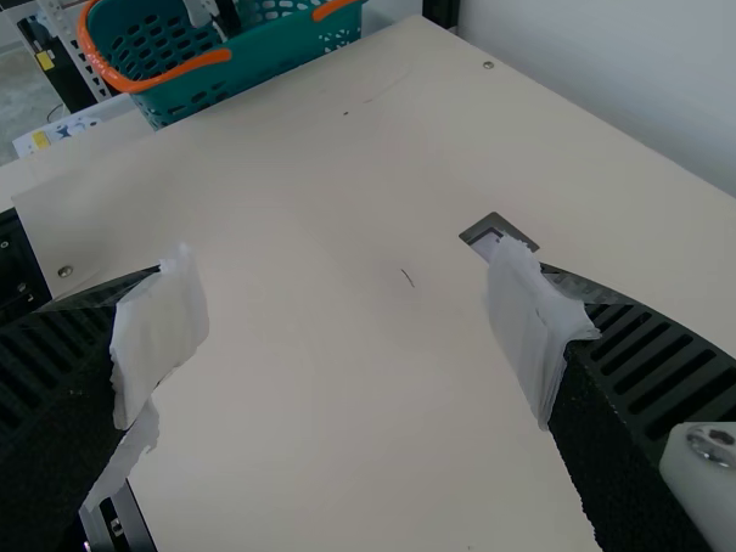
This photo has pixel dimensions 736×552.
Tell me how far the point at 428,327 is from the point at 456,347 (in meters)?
0.030

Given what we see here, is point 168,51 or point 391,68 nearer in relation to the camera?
point 391,68

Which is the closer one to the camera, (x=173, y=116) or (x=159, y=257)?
(x=159, y=257)

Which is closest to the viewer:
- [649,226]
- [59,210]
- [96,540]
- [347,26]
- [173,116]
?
[96,540]

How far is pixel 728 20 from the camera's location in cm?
43.7

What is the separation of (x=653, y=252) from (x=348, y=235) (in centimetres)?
29.1

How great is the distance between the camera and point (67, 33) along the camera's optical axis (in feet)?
3.052

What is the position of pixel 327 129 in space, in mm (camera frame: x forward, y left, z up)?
(578, 48, 177)

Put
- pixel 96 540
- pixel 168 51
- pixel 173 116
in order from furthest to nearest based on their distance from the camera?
pixel 168 51
pixel 173 116
pixel 96 540

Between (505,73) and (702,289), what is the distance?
0.359m

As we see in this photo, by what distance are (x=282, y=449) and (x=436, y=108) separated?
1.403 ft

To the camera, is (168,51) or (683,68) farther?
(168,51)

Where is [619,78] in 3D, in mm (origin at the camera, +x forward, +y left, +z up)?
(550, -294, 231)

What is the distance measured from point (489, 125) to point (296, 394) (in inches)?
14.87

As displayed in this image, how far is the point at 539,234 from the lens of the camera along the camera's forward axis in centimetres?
46.5

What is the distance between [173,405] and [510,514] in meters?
0.277

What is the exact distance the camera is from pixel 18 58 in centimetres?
202.7

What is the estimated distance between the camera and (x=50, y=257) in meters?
0.500

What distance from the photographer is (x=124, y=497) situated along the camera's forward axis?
14.23 inches

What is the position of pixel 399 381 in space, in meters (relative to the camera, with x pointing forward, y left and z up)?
(0.393, -0.026, -0.087)

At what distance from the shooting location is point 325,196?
0.517 meters

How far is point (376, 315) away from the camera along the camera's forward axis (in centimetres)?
42.9

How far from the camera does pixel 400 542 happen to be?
329mm
